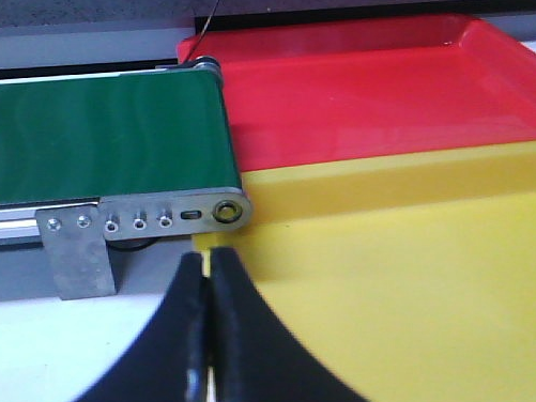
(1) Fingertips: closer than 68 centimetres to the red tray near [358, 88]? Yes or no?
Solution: yes
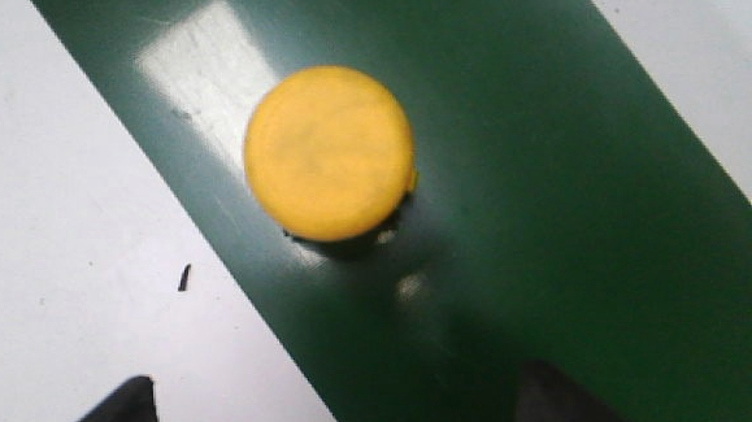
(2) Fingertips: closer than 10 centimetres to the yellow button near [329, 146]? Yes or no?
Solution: yes
